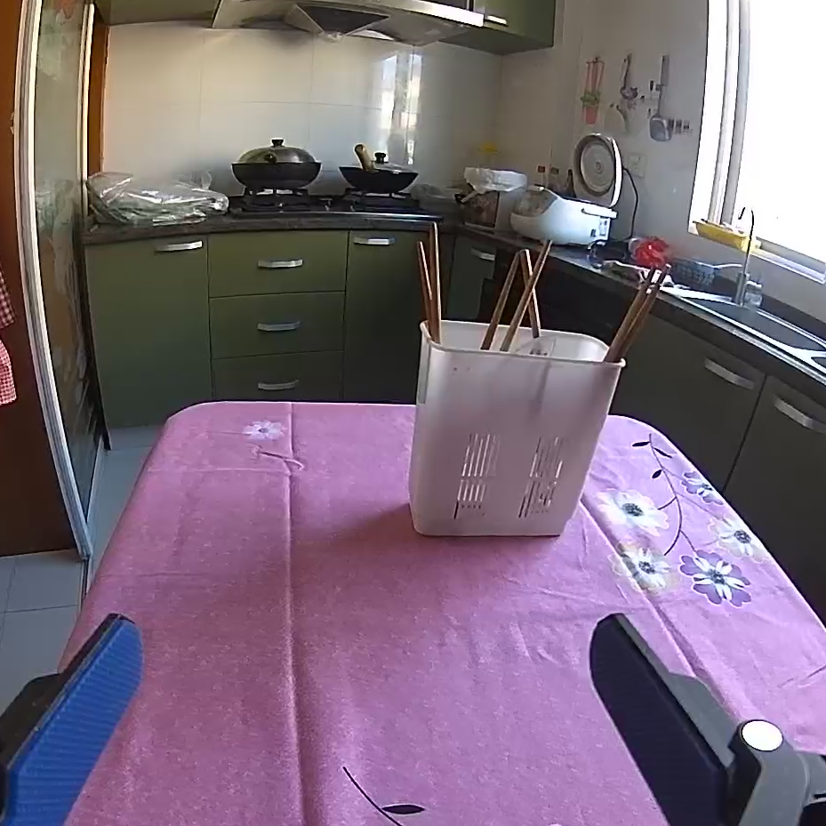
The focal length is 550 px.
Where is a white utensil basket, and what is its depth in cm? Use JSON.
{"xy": [505, 427], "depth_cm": 37.7}
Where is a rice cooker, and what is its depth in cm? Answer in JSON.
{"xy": [545, 213], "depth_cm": 147.5}
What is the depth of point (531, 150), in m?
1.96
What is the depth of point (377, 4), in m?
1.36
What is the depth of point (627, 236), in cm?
164.3
